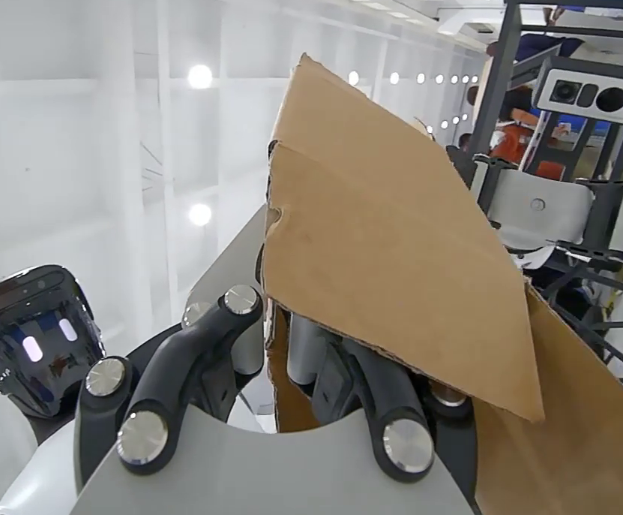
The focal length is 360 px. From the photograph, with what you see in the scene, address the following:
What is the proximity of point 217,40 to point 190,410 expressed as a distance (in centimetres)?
426.7

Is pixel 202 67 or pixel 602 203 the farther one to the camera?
pixel 202 67

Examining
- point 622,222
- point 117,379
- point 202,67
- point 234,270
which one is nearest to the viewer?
point 117,379

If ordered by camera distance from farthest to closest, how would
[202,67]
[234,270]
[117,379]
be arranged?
1. [202,67]
2. [234,270]
3. [117,379]

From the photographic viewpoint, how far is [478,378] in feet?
0.260

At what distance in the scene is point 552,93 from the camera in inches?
9.98

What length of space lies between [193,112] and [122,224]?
1.359 m

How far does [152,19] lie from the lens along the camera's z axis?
2945 millimetres

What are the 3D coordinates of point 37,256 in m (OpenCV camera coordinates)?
(-2.472, 0.017, 3.050)

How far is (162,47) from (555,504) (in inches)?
154.66

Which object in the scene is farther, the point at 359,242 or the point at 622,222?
the point at 622,222

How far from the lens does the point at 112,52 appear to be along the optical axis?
9.238 feet

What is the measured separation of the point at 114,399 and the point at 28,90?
3.597 meters

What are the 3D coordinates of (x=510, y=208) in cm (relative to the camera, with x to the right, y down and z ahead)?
(13.4, -3.2, 25.4)

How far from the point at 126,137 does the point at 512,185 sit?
12.013ft

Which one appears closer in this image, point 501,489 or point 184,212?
point 501,489

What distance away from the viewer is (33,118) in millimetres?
2638

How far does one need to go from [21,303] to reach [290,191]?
0.574m

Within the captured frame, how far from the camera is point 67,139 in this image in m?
2.873

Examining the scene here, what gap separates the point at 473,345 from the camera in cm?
8.2

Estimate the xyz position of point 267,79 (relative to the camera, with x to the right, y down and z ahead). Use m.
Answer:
(-0.599, -2.095, 4.064)

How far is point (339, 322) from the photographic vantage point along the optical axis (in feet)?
0.242

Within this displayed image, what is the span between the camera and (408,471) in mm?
62
